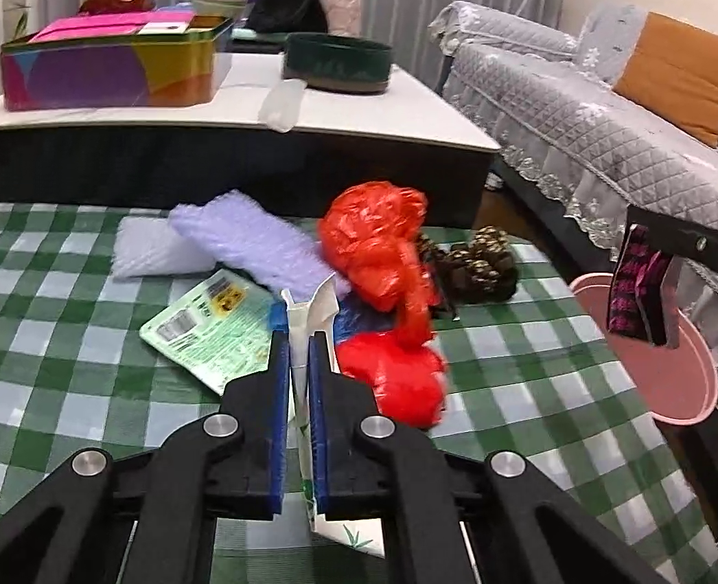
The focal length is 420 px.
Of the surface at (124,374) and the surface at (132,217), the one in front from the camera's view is the surface at (124,374).
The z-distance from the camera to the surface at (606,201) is 32.6 inches.
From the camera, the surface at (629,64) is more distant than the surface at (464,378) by 35.0 inches.
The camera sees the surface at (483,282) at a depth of 13.8 inches.
